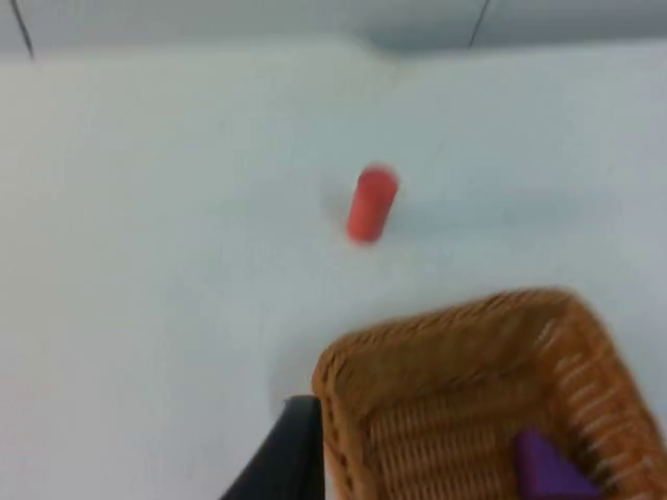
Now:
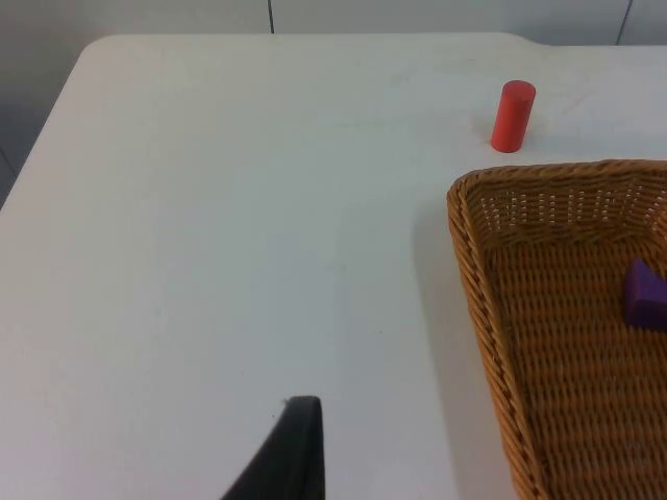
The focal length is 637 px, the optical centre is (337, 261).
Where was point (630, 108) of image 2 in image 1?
[496, 157]
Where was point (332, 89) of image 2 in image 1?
[131, 153]
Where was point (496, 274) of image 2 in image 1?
[375, 455]
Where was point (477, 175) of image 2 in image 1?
[346, 348]
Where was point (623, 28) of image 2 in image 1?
[479, 25]
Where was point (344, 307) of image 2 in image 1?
out of view
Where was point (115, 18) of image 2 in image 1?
out of view
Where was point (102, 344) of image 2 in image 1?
out of view
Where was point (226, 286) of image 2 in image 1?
out of view
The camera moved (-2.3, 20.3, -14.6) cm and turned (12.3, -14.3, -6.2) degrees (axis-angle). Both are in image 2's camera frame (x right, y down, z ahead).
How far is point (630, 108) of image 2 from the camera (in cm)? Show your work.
In image 1: (496, 157)
Lens distortion: small
Without the rotation = (496, 157) rotated by (-12.3, 14.3, 6.2) degrees = (682, 320)
Disparity in y = 320 - 108 = 212 px
Pixels from centre = 320 - 261 = 59 px
Depth = (focal length × move down - pixels from centre × move ahead) / disparity = (637 × 20.3 - 59 × (-14.6)) / 212 = (12931.1 - (-861.4)) / 212 = 13792.5 / 212 = 65.1 cm
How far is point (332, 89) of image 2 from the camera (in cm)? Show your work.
In image 1: (131, 153)
Lens distortion: small
Without the rotation = (131, 153) rotated by (-12.3, 14.3, 6.2) degrees = (303, 281)
Disparity in y = 281 - 89 = 192 px
Pixels from centre = 281 - 261 = 20 px
Depth = (focal length × move down - pixels from centre × move ahead) / disparity = (637 × 20.3 - 20 × (-14.6)) / 192 = (12931.1 - (-292)) / 192 = 13223.1 / 192 = 68.9 cm
